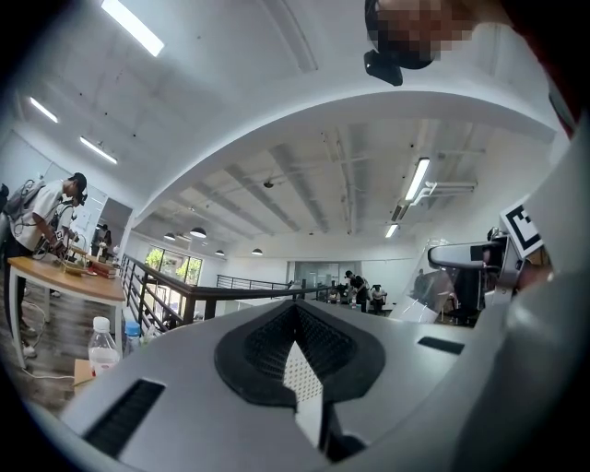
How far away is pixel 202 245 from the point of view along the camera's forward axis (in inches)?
242.15

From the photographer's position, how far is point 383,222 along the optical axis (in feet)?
15.356

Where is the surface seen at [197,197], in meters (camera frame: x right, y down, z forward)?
(-3.301, -1.238, 4.190)

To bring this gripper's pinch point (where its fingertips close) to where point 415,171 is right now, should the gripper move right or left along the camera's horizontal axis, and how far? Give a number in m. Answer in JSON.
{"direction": "right", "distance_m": 2.039}

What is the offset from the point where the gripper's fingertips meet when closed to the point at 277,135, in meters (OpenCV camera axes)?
(-0.128, -0.799, 0.826)

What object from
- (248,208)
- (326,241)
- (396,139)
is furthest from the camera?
(326,241)

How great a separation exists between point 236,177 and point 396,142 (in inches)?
144.25

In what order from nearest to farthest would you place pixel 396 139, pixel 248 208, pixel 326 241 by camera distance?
1. pixel 396 139
2. pixel 248 208
3. pixel 326 241

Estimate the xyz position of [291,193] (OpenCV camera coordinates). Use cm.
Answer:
(-6.1, -122.5, 411.7)

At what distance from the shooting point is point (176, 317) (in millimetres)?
666

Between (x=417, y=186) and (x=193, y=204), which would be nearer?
(x=417, y=186)

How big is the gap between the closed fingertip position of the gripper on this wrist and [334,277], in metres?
6.129

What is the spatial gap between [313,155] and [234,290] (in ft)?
9.211

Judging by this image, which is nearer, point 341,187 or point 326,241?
point 341,187

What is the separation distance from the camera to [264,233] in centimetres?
694.2

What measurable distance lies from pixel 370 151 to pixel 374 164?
14.45 inches

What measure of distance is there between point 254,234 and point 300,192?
13.602 ft

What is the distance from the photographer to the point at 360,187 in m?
3.241

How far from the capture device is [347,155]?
234.2 cm

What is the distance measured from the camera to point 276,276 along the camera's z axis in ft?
20.480

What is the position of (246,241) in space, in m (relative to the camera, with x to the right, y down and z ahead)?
(-2.476, 0.390, 7.122)

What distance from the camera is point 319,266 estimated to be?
606.5 cm

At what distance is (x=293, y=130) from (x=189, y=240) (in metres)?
7.043

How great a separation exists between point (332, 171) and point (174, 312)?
11.389ft

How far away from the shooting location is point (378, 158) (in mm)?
2325

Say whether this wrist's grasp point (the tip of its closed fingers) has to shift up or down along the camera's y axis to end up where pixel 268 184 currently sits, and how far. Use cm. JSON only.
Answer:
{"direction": "up", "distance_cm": 98.8}

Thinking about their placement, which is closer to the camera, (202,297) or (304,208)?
(202,297)
